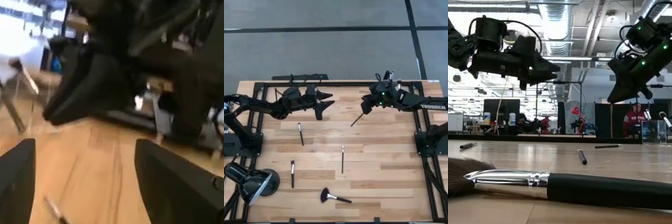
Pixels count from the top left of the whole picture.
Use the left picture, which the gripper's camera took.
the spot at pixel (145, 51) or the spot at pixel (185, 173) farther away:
the spot at pixel (145, 51)
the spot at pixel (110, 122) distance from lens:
597 mm
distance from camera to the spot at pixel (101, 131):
558 mm
